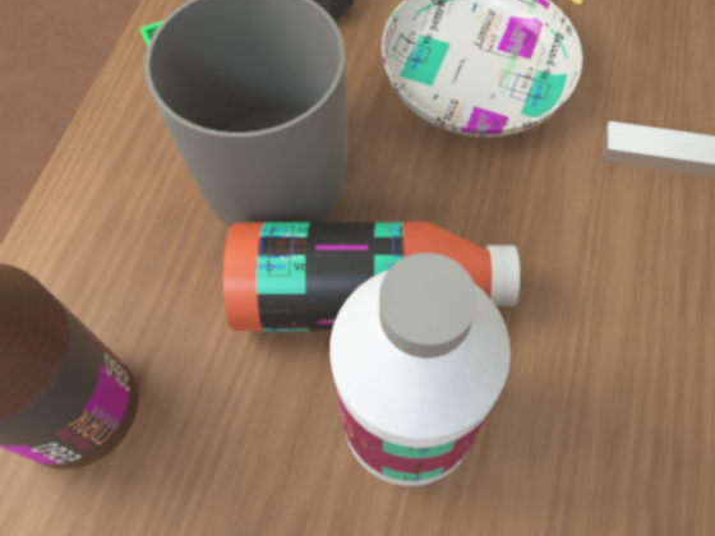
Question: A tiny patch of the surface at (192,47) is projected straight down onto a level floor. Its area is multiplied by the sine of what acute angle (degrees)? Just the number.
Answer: 1

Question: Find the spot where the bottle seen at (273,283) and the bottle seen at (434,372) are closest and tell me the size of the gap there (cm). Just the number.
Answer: 0.4

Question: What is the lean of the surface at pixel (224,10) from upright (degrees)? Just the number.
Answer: 0

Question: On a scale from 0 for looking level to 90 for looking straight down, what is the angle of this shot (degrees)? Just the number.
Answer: 65

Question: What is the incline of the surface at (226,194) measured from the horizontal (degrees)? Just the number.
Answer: 88

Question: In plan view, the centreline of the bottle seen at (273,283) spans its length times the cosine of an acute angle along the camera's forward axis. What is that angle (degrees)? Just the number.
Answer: 86

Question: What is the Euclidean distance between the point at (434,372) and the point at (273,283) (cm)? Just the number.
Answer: 12.3

